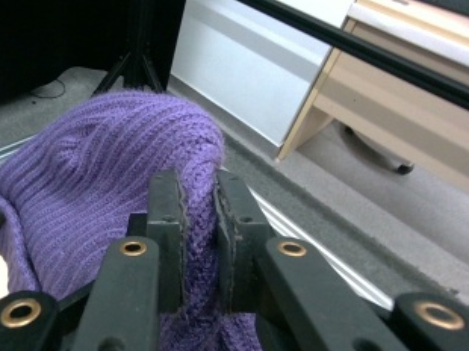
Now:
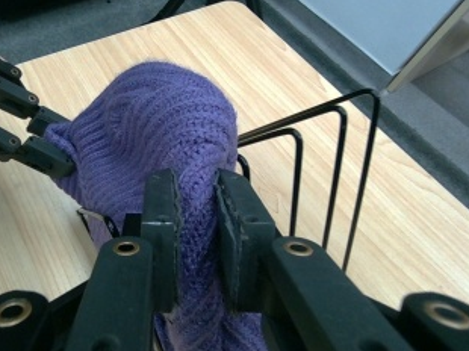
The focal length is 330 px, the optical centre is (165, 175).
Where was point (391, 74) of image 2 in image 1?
[277, 146]
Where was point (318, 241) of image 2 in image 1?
hidden
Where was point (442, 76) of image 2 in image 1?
[317, 143]
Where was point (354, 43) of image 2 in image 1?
[246, 123]
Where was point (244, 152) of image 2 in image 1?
hidden
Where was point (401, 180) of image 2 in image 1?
hidden
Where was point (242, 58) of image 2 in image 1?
hidden
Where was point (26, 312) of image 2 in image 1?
on the gripper
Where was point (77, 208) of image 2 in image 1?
hidden
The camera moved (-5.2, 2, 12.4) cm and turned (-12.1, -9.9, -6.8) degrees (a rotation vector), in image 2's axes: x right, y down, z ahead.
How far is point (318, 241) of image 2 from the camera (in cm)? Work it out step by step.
In image 1: hidden, so can't triangulate
Depth by eye: about 31.7 cm
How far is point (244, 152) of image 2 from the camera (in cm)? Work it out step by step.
In image 1: hidden, so can't triangulate
Depth by eye: about 36.3 cm
